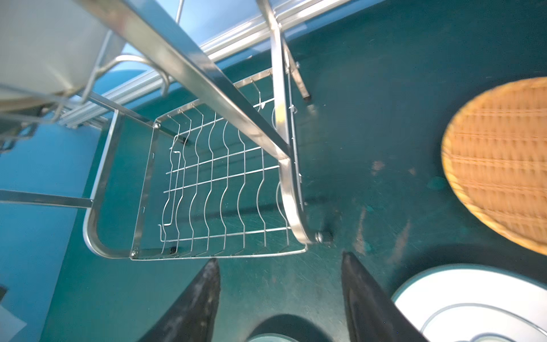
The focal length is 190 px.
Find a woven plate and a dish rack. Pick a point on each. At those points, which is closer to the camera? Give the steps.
Woven plate: pixel (494, 139), depth ≈ 22.2 cm
Dish rack: pixel (223, 177), depth ≈ 38.9 cm
Depths: 22.2 < 38.9
Answer: woven plate
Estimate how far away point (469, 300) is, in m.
0.198
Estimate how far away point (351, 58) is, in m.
0.346
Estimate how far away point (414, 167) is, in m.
0.257
